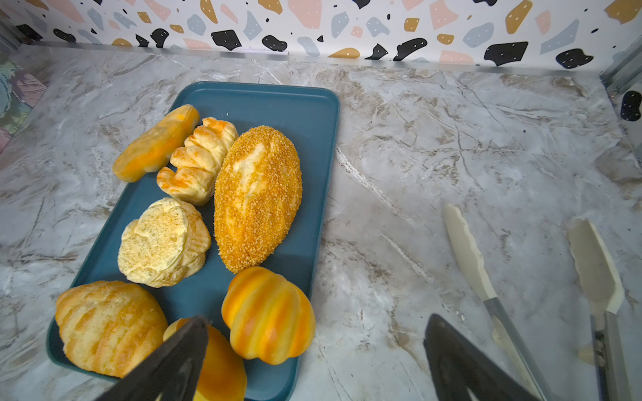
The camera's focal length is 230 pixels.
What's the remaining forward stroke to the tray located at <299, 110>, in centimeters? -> Approx. 30.7 cm
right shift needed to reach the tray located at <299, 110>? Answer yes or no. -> No
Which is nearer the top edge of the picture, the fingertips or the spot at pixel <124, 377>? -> The fingertips
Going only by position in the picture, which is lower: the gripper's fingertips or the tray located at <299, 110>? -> The gripper's fingertips
